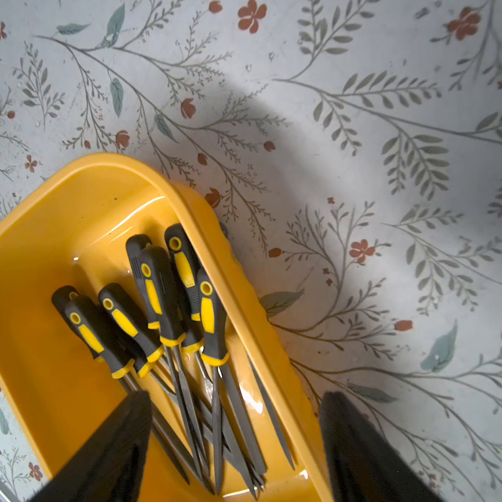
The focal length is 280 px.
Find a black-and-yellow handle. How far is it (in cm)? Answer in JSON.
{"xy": [84, 314], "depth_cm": 19.4}
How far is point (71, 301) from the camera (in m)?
0.197
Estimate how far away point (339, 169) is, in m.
0.163
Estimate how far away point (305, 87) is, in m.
0.162
